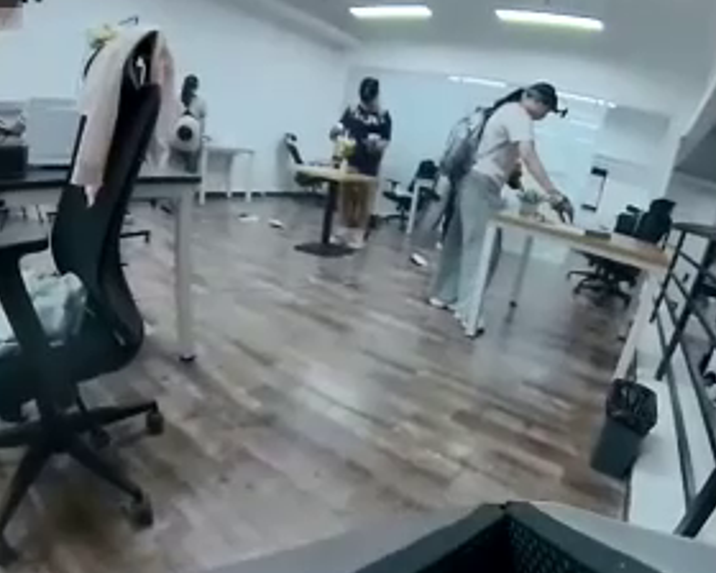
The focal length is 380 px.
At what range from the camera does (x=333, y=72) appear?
6161 mm

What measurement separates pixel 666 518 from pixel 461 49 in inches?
237.61

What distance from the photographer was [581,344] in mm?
2238

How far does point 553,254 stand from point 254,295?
3.986 meters

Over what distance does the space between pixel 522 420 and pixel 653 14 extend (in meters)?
5.215

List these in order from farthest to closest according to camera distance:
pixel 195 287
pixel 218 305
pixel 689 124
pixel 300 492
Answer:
1. pixel 689 124
2. pixel 195 287
3. pixel 218 305
4. pixel 300 492

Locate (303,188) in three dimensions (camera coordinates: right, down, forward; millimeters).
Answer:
(-938, -1610, 6615)

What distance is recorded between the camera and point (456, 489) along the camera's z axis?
1096mm

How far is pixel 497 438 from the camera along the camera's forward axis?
1.333 metres

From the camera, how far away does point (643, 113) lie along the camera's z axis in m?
3.902

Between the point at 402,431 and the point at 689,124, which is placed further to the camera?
the point at 689,124

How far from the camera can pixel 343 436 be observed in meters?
1.331

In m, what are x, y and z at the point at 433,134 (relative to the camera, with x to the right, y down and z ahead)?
(1.012, -2.277, 5.550)

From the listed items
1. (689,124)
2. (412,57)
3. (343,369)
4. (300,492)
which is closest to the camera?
(300,492)

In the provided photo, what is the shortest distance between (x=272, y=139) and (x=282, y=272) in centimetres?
366.7

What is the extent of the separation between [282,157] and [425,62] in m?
2.581

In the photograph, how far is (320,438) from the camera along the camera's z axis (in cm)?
131.9

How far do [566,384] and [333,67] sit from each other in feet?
20.311

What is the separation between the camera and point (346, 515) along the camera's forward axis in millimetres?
1007

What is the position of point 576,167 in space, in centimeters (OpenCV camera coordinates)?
(274.1, -164.2, 439.8)

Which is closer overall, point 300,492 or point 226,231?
point 300,492

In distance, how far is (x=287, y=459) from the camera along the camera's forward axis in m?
1.214
